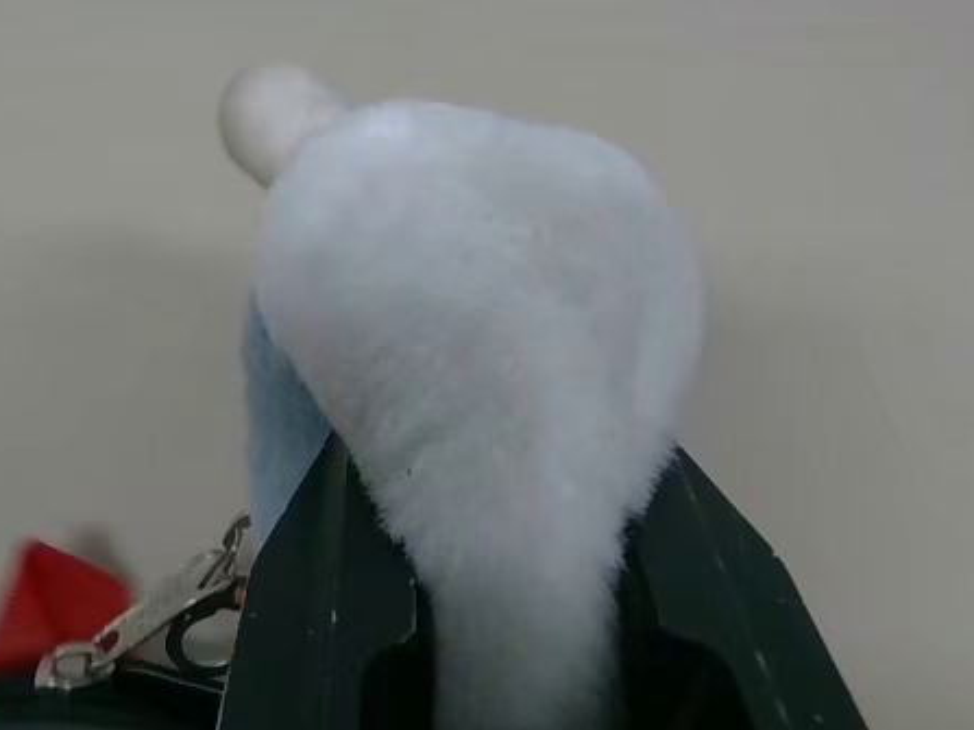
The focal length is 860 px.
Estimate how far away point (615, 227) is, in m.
0.073
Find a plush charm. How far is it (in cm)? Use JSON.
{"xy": [478, 295], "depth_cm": 6.7}
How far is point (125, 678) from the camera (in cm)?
12.8
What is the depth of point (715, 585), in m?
0.062
